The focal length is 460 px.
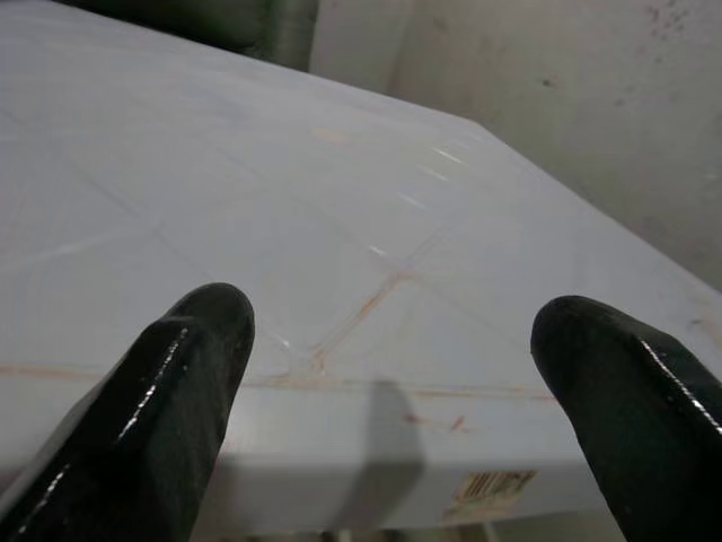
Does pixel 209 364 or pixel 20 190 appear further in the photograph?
pixel 20 190

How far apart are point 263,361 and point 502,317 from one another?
0.130 meters

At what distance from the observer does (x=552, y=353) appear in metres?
0.097

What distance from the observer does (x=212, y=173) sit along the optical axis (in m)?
0.275

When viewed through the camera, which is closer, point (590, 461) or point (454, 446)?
point (590, 461)

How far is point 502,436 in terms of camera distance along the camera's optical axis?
16.0cm

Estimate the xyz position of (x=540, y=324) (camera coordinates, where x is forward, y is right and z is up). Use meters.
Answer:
(0.102, 0.039, -0.013)

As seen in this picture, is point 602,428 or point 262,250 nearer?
point 602,428

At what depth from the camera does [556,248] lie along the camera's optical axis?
1.211 ft

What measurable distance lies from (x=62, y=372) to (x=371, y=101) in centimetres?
65.0

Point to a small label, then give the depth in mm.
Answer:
(491, 487), 158 mm

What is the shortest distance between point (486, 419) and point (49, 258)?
0.169 m

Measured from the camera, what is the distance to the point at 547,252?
1.158 feet

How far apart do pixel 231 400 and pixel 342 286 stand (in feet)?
0.398

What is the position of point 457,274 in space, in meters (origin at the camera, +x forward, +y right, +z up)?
(0.259, 0.051, -0.004)

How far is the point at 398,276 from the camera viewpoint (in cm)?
23.4

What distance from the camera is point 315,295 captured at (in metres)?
0.197

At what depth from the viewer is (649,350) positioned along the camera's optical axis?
0.071m
